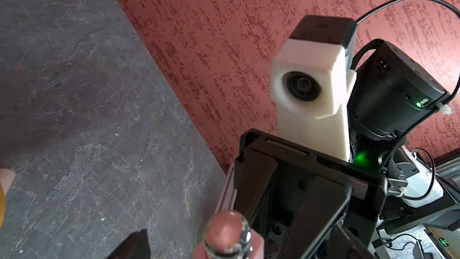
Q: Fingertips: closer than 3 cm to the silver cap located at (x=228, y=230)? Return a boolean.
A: true
